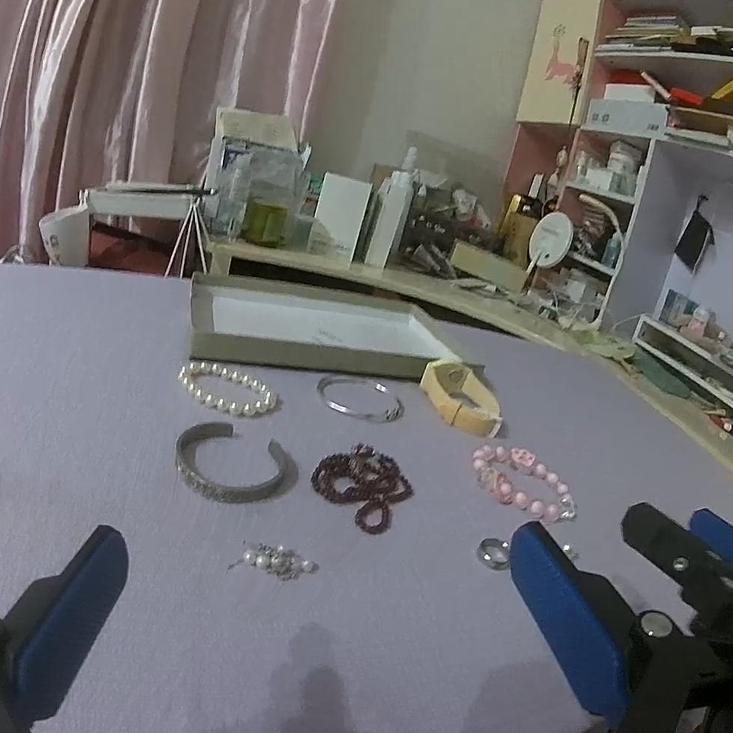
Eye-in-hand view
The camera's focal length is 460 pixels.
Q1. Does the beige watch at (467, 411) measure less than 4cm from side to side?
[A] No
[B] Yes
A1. [A]

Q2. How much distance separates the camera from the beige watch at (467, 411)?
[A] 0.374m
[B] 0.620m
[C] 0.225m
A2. [A]

